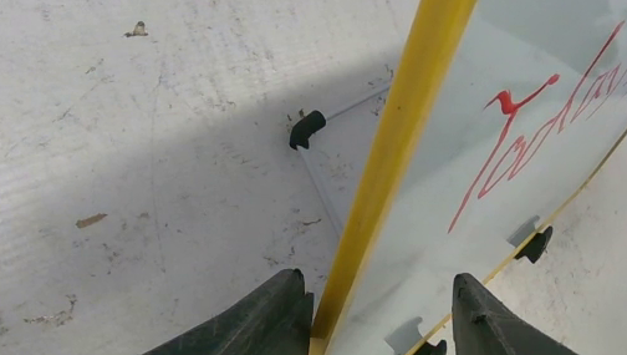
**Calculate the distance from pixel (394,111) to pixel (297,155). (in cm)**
21.6 cm.

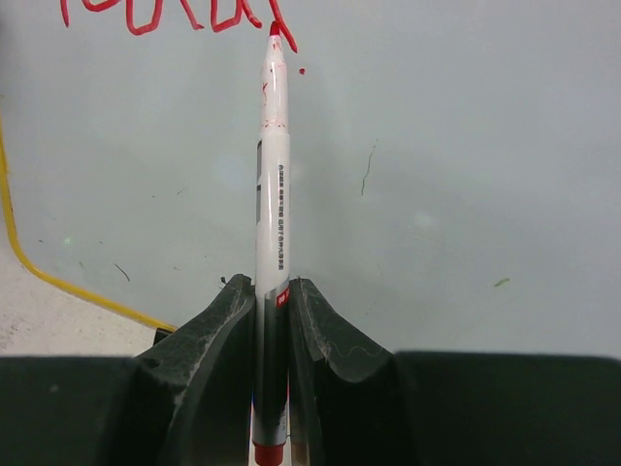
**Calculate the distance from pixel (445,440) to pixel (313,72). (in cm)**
14.5 cm.

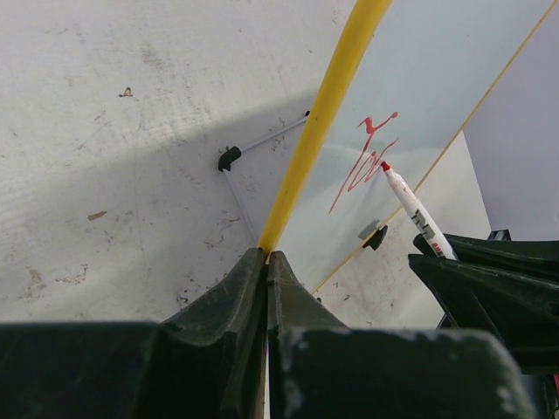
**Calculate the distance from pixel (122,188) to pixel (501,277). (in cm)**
25.1 cm.

